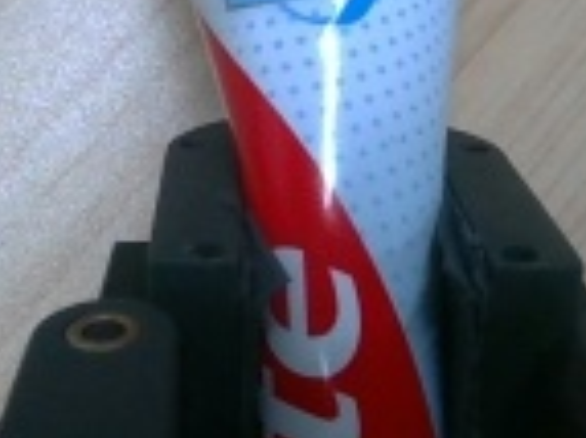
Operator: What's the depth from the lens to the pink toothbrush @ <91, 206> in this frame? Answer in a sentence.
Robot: I'd need a view that shows the pink toothbrush, and this one doesn't.
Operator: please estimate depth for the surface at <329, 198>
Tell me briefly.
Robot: Roughly 8.6 centimetres.
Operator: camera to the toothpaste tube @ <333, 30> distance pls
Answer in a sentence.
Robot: It's about 8.6 centimetres away.
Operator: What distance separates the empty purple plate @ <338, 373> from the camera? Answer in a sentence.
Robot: I can't spot any empty purple plate.
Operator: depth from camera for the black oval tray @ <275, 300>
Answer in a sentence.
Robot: I can't answer that: there isn't a black oval tray in the photo.
